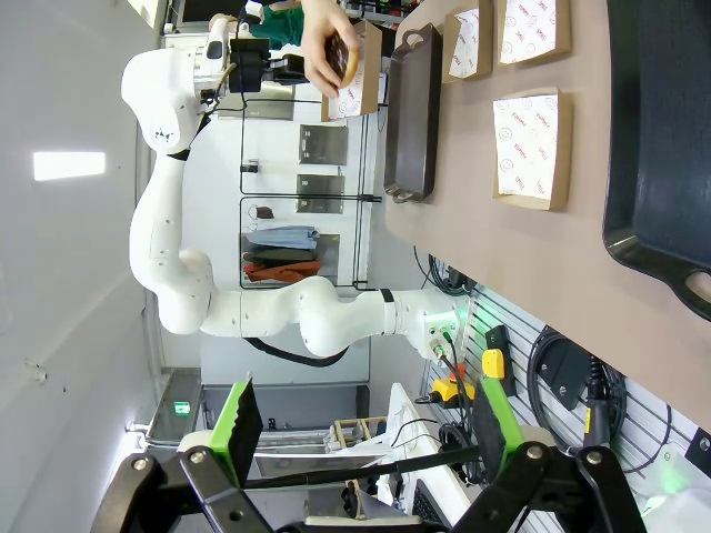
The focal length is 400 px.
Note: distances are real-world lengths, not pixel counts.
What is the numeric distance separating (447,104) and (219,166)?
3.773 metres

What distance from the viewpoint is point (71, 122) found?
207.4 centimetres

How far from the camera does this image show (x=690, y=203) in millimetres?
251

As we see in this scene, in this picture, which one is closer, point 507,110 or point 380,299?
point 507,110

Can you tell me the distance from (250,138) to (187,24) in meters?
1.634

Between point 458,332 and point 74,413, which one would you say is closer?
point 458,332

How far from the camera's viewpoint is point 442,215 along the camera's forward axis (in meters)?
0.762

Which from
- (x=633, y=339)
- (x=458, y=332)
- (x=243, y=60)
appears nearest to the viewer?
(x=633, y=339)

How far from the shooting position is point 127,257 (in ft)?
10.996

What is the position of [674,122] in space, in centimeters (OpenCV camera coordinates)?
(27.1, -13.2, 25.5)

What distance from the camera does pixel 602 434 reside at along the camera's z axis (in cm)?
45.5

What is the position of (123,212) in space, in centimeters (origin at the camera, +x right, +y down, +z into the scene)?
(-215.8, -57.5, 320.8)

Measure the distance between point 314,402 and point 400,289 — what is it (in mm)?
2137

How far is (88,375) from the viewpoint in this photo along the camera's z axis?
2.379m

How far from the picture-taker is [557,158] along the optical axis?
404 mm

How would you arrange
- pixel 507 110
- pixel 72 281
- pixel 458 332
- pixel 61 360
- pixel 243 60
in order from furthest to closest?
pixel 72 281
pixel 61 360
pixel 458 332
pixel 243 60
pixel 507 110

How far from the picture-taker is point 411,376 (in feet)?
10.880

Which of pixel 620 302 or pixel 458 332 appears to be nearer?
pixel 620 302

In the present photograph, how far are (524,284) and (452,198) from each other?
0.264 metres

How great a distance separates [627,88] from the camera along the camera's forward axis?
291mm

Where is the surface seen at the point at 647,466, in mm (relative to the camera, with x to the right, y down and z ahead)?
(384, 257, 400)

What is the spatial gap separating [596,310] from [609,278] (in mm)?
39

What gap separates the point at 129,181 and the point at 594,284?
3913 mm
